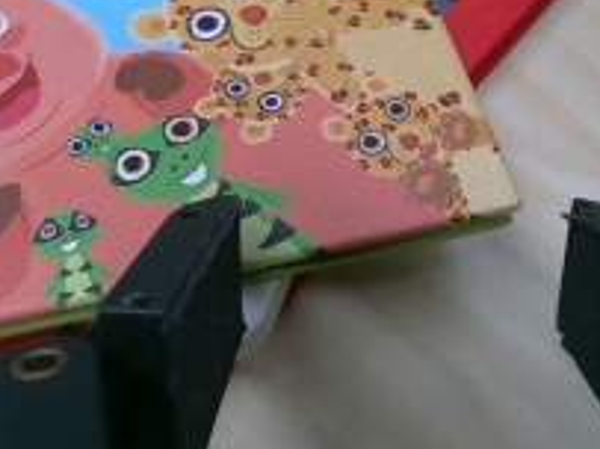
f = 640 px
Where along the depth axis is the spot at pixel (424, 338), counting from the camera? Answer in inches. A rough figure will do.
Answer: 5in
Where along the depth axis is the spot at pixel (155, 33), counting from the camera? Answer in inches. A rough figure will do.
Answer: 5in
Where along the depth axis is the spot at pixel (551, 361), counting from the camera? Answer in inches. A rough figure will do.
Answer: 5in
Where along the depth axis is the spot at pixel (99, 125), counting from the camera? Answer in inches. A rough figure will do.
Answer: 4in
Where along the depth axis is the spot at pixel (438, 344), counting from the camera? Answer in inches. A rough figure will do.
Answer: 5in
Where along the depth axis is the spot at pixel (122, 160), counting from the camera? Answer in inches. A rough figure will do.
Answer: 4in
